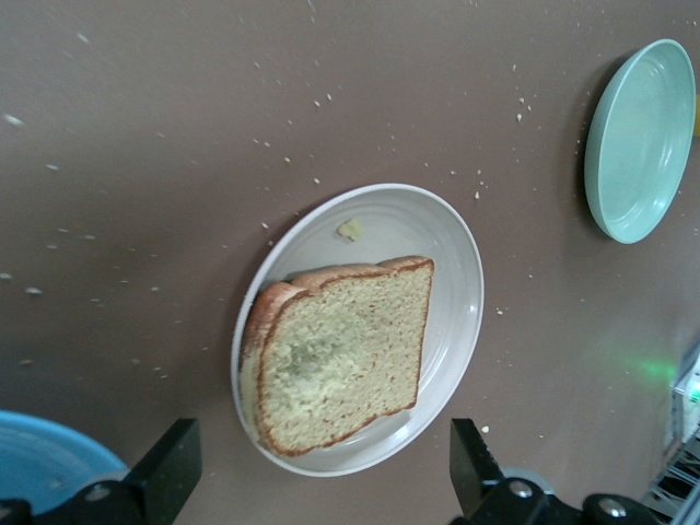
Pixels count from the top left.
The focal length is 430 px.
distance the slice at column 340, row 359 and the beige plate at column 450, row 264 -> Approximately 11.9 centimeters
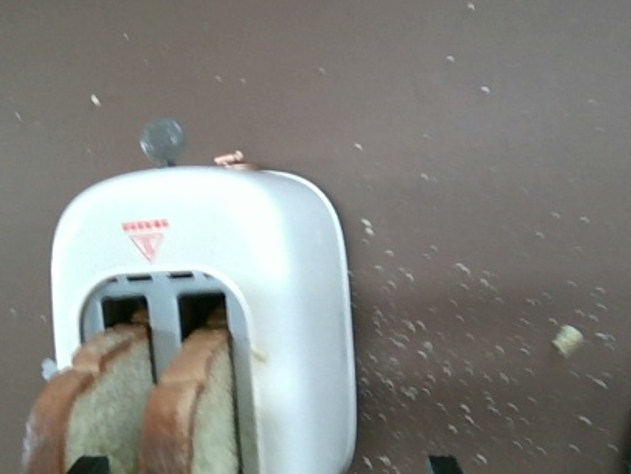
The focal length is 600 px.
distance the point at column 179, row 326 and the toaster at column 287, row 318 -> Approximately 5.5 centimeters
